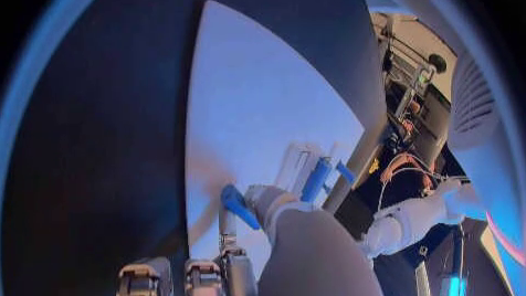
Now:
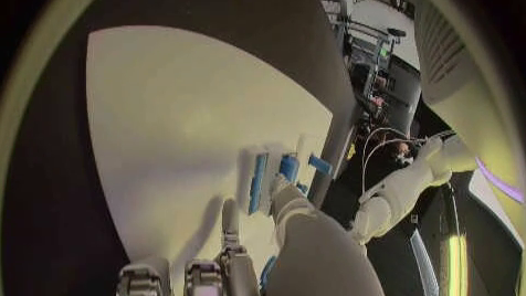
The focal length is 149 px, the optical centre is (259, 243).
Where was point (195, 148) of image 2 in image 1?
[256, 132]
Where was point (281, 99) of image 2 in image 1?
[325, 108]
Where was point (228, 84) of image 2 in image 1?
[290, 87]
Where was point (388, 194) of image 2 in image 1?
[402, 218]
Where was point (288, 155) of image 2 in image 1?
[324, 158]
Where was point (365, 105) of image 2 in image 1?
[395, 126]
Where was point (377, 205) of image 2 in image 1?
[389, 225]
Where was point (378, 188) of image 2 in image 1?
[394, 209]
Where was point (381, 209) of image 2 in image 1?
[393, 230]
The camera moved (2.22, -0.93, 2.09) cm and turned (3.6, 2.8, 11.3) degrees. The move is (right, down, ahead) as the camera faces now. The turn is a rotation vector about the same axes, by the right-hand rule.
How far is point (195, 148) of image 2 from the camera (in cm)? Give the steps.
Match in image 1: (256, 132)
Lens distortion: too large to triangulate
Estimated depth ~ 8.6 cm
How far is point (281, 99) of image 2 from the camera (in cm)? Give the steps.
Match in image 1: (325, 108)
Lens distortion: too large to triangulate
Estimated depth ~ 12.6 cm
